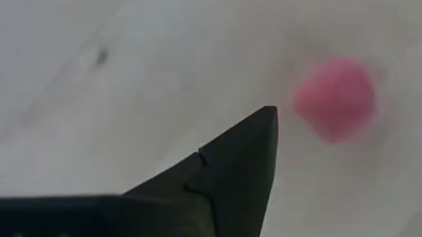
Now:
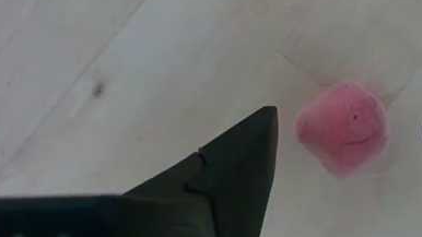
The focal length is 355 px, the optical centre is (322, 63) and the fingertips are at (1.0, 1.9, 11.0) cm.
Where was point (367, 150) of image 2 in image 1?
[360, 118]
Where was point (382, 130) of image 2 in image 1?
[373, 99]
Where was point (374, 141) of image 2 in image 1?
[367, 110]
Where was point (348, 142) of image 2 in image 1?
[341, 112]
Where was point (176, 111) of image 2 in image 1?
[176, 83]
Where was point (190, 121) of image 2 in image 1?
[190, 93]
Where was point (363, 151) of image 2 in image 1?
[356, 120]
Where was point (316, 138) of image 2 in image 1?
[311, 108]
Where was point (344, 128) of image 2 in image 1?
[339, 99]
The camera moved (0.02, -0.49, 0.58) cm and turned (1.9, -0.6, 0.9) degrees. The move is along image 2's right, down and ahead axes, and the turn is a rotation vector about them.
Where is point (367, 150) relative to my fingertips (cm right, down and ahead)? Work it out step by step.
In image 1: (360, 118)
Lens distortion: small
Corrected for the turn = (360, 118) rotated by (-1.9, 0.6, -0.9) degrees = (365, 130)
Disparity in y = 130 - 150 = -20 px
Pixels from centre = 130 - 63 = 67 px
Depth = (focal length · move down - pixels from centre · move ahead) / disparity = (355 · (-0.49) - 67 · 0.58) / (-20) = (-173.95 - 38.86) / (-20) = -212.81 / (-20) = 10.6 cm
Right of the camera = (x - centre x) · depth / focal length = (367 - 322) · 10.6 / 355 = 1.3 cm
Down from the camera = (y - centre y) · depth / focal length = (150 - 63) · 10.6 / 355 = 2.6 cm
From the fingertips = (right, down, depth) - fingertips = (1.3, 2.6, 10.6) - (1.0, 1.9, 11.0) = (0.3, 0.7, -0.4) cm
Is that point where the fingertips would close? yes
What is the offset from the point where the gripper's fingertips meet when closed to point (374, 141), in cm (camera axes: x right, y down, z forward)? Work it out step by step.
In image 1: (367, 110)
Lens distortion: small
Corrected for the turn = (367, 110) rotated by (-1.9, 0.6, -0.9) degrees = (372, 121)
Disparity in y = 121 - 141 = -20 px
Pixels from centre = 121 - 63 = 58 px
Depth = (focal length · move down - pixels from centre · move ahead) / disparity = (355 · (-0.49) - 58 · 0.58) / (-20) = (-173.95 - 33.64) / (-20) = -207.59 / (-20) = 10.4 cm
Right of the camera = (x - centre x) · depth / focal length = (374 - 322) · 10.4 / 355 = 1.5 cm
Down from the camera = (y - centre y) · depth / focal length = (141 - 63) · 10.4 / 355 = 2.3 cm
From the fingertips = (right, down, depth) - fingertips = (1.5, 2.3, 10.4) - (1.0, 1.9, 11.0) = (0.5, 0.4, -0.6) cm
Is that point where the fingertips would close? yes
